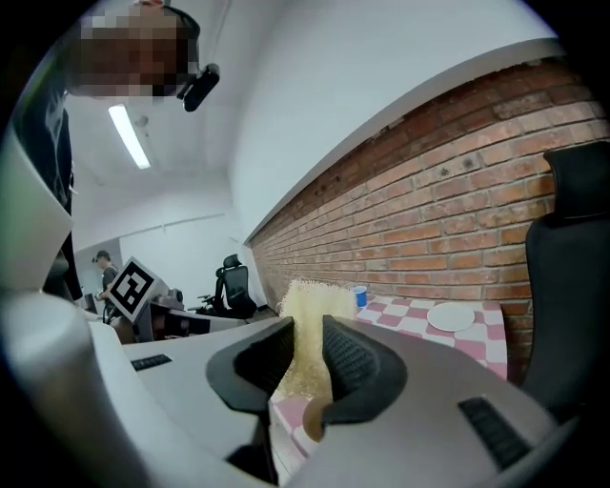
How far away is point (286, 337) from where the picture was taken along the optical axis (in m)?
0.095

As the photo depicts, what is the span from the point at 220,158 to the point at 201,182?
26.88 inches

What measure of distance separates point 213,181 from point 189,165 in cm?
62.7

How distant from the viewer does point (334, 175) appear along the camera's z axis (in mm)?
751

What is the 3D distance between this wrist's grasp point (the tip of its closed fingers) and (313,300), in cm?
2.4

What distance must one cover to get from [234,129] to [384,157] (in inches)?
96.84

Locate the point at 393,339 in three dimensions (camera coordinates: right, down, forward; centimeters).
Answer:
(4.4, 4.8, 6.1)

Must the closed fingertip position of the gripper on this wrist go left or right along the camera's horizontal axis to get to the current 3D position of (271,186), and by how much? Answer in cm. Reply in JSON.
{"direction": "left", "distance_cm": 28.3}

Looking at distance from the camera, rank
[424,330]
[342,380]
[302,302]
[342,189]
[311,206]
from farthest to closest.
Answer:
[311,206]
[342,189]
[424,330]
[302,302]
[342,380]

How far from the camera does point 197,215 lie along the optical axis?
255.8cm

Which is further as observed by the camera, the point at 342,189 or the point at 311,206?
the point at 311,206

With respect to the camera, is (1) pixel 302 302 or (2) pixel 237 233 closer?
(1) pixel 302 302

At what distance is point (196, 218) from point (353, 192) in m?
3.133

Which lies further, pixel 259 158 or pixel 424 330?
pixel 259 158

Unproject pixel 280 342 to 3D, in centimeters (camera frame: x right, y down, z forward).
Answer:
(-1.8, 6.4, 8.6)

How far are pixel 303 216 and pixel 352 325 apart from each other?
3.396 ft

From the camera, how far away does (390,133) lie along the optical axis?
448mm

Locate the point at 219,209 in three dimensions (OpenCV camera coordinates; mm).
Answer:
(-1879, -816, 2798)

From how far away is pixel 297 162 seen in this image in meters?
0.756

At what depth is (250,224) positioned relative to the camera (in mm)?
1938

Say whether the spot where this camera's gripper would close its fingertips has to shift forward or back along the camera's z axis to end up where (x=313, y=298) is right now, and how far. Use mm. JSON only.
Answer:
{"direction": "forward", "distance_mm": 21}

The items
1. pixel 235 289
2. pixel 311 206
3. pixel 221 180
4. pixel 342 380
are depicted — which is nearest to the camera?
pixel 342 380

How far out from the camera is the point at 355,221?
713 millimetres

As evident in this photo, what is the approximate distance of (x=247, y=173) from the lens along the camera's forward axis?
1.602 meters

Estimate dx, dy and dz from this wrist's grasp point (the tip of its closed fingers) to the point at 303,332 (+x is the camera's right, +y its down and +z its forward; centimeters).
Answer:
(0.4, 1.9, 0.5)

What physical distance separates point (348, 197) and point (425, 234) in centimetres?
40.4

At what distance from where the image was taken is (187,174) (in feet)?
8.066
